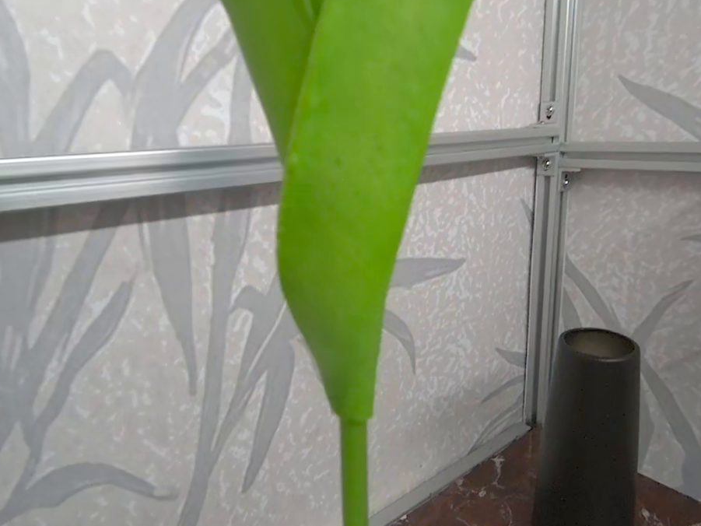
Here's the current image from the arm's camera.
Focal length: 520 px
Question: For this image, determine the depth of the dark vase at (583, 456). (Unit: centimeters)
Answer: about 47.6 cm

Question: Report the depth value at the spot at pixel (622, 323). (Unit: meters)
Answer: about 0.691 m

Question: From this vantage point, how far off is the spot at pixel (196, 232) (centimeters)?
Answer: about 44.0 cm

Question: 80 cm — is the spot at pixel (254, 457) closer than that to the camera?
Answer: yes

